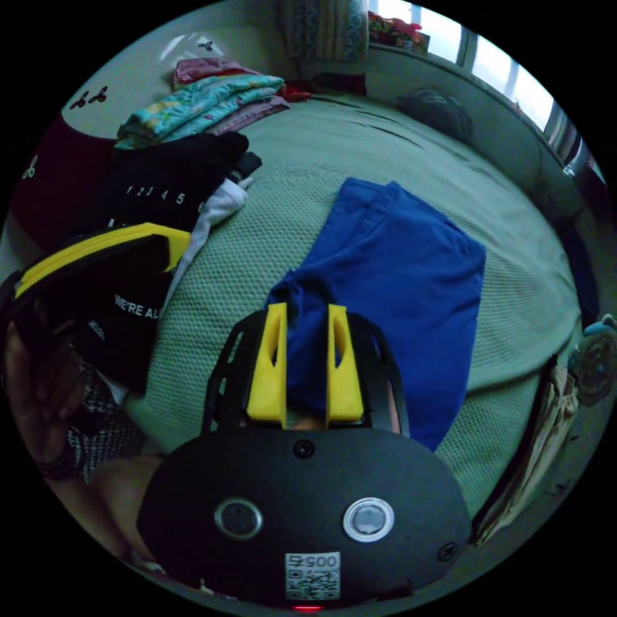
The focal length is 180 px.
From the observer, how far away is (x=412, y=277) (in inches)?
8.01

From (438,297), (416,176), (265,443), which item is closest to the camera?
(265,443)

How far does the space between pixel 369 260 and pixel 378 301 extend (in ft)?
0.167

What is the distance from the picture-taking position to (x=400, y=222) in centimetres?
21.5

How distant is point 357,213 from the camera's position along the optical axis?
0.223m

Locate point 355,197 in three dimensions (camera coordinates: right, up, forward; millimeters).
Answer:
(66, 171, 230)

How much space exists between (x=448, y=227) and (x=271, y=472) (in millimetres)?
354

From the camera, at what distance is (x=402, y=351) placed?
7.32 inches

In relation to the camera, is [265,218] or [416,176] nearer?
[265,218]

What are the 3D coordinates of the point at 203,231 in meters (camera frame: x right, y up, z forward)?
(-0.150, 0.114, 0.210)

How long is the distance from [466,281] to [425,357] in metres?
0.140

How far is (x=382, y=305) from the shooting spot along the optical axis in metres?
0.195

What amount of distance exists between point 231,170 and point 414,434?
449 millimetres

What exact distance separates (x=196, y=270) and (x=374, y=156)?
448 mm

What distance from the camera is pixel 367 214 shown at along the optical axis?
0.711ft

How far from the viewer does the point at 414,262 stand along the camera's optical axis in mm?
207

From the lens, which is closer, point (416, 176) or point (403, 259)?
point (403, 259)

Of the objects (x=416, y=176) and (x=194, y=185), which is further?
(x=416, y=176)

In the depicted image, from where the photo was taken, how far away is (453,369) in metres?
0.179

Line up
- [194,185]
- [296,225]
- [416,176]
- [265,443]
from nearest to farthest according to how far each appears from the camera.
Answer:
[265,443]
[194,185]
[296,225]
[416,176]

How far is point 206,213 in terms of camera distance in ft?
0.660

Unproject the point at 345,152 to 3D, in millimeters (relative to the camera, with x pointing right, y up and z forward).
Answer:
(80, 371, 313)

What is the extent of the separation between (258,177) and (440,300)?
37.1 cm
